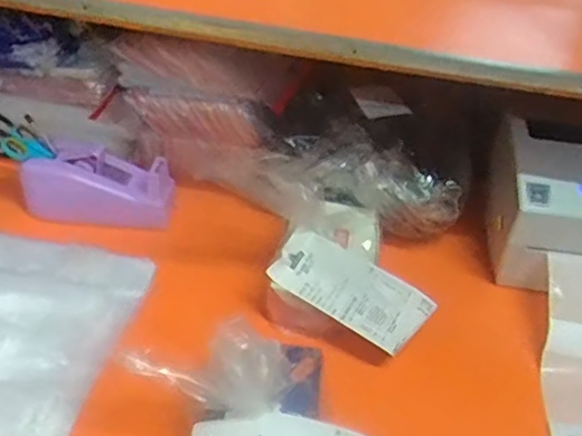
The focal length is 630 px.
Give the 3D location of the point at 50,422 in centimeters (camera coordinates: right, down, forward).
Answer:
(-24.0, 20.4, 64.0)

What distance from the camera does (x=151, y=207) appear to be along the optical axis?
2.873 feet

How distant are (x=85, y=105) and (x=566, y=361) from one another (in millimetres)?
732

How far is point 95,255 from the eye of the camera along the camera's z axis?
2.669 feet

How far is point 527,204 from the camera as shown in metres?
0.746

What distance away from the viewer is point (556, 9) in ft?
2.475

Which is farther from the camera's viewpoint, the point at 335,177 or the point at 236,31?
the point at 335,177

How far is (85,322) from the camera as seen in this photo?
733 millimetres

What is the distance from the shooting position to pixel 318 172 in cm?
85.6

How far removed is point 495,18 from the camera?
34.86 inches

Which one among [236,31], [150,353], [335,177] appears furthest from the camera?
[335,177]

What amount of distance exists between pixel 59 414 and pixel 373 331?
13.38 inches

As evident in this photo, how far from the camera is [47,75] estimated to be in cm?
91.0

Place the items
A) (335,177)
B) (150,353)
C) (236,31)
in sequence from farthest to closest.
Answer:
1. (335,177)
2. (150,353)
3. (236,31)

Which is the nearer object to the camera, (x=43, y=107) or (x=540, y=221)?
(x=540, y=221)

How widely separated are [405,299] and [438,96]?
1.042 ft

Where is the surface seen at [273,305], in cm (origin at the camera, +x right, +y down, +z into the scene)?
(-2.1, 10.5, 75.5)

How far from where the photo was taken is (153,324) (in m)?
0.768

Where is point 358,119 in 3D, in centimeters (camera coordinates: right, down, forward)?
(9.8, -14.3, 90.1)

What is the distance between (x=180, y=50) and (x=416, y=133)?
365 millimetres

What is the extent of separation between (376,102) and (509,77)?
11.73 inches

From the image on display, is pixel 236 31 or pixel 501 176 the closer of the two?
pixel 236 31

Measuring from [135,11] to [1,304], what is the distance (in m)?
0.368
